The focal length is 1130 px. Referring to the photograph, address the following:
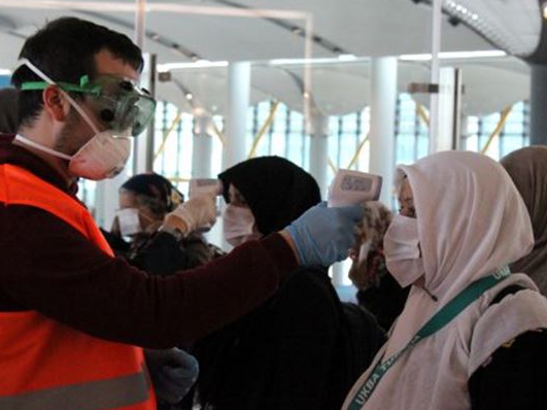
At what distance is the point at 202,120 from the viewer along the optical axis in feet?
23.3

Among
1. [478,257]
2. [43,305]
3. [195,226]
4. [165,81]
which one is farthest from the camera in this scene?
[165,81]

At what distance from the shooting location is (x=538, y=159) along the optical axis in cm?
355

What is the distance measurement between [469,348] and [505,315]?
103 millimetres

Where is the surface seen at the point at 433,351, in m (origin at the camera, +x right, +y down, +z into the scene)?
(0.34, 0.31, 2.42)

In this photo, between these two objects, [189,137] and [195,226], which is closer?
[195,226]

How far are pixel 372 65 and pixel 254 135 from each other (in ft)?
2.79

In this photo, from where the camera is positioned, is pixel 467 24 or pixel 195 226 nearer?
pixel 195 226

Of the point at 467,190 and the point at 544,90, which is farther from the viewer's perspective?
the point at 544,90

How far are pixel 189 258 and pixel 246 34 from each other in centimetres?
299

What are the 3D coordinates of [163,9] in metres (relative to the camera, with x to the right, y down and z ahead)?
(-0.67, -1.18, 6.83)

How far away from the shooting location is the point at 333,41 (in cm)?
700

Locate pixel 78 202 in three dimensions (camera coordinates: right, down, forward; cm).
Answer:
(-38, -1, 223)

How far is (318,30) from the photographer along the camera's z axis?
7036 millimetres

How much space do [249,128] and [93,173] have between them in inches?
194

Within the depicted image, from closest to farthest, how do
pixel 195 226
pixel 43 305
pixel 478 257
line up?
pixel 43 305 < pixel 478 257 < pixel 195 226

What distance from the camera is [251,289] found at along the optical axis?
2041 millimetres

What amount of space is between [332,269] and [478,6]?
1.90 metres

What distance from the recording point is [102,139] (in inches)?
87.6

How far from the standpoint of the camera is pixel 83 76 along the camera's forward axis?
219cm

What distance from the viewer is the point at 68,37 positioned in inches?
87.3

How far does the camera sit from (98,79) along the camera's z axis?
220 centimetres

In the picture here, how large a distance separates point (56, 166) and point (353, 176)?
593mm
